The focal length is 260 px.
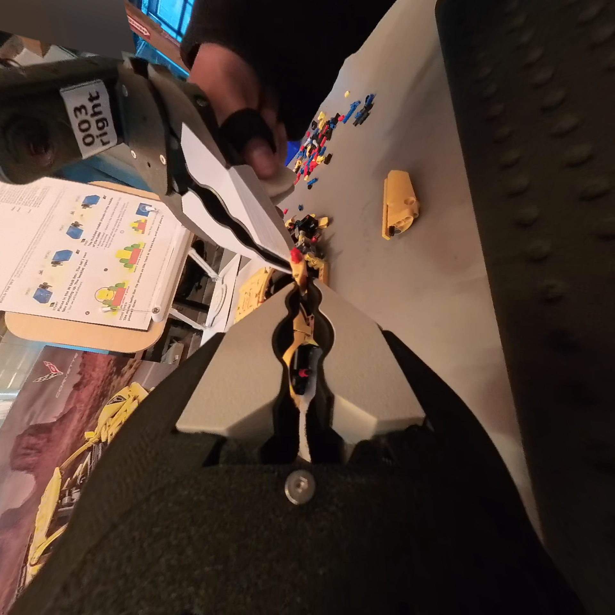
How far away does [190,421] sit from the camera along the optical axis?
6.5cm

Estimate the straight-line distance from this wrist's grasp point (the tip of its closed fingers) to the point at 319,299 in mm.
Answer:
36

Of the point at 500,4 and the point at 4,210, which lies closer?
the point at 500,4

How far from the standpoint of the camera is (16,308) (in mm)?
427

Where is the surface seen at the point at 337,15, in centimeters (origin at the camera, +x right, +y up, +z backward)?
(2.1, 20.7, -18.3)

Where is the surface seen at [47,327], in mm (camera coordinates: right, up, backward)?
(-432, -33, -429)

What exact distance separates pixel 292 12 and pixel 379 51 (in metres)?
0.279

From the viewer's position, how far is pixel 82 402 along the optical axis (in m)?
0.403

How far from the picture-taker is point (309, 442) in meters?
0.224

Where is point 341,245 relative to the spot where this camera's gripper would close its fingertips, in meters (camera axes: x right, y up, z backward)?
(0.039, 0.057, -0.143)

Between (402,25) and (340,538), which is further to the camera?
(402,25)

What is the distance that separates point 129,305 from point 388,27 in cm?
59.7

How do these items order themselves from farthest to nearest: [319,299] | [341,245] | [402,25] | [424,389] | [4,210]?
[4,210], [402,25], [341,245], [319,299], [424,389]

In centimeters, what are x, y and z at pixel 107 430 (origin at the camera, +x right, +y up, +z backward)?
(-31.4, -19.3, -40.5)

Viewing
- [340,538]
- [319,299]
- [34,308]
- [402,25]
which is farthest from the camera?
[34,308]

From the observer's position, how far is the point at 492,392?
0.456ft

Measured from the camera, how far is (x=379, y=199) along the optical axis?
266 mm

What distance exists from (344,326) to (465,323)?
0.346 feet

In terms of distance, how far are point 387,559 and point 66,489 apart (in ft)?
1.677

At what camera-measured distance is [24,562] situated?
0.312 metres

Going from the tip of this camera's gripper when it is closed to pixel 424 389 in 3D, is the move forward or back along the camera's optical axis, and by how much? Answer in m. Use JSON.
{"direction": "back", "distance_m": 0.079}

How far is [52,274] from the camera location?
458 mm

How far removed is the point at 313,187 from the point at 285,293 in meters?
0.342

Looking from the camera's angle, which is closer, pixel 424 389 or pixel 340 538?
pixel 340 538

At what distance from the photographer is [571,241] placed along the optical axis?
0.116 meters

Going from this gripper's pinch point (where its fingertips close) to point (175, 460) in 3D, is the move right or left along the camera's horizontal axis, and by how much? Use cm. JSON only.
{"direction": "left", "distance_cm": 2.9}

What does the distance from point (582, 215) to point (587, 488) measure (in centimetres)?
11.1
